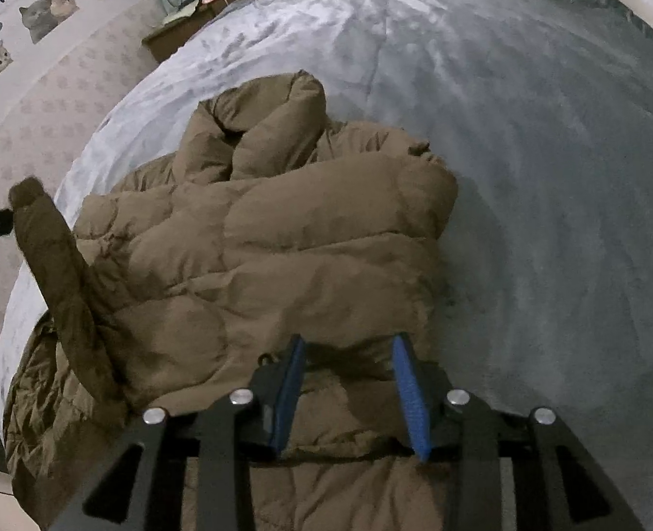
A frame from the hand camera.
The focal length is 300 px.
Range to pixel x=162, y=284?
Roughly 20.1 centimetres
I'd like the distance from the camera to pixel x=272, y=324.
Roughly 16.5 centimetres
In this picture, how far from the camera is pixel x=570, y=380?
Roughly 14.2 centimetres
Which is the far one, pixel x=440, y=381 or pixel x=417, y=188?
Pixel x=417, y=188
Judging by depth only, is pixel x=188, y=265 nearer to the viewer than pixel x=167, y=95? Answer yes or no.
Yes
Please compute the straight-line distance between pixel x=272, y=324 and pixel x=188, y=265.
Roughly 8.0 centimetres
